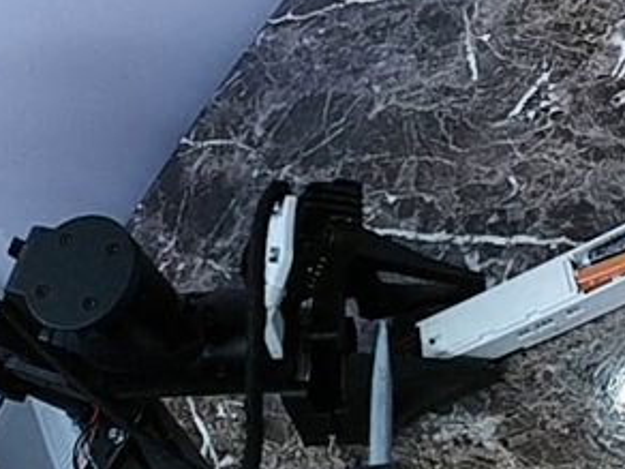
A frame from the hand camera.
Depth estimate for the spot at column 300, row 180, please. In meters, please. Somewhere near 0.577m.
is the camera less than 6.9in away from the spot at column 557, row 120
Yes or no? no
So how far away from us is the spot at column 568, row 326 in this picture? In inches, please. It's roughly 13.3in from the lens.
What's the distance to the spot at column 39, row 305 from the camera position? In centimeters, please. It's 31.1cm away.
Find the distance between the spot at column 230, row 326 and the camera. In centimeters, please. Looks like 36.2cm.
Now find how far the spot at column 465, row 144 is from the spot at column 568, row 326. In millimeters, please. ~163mm
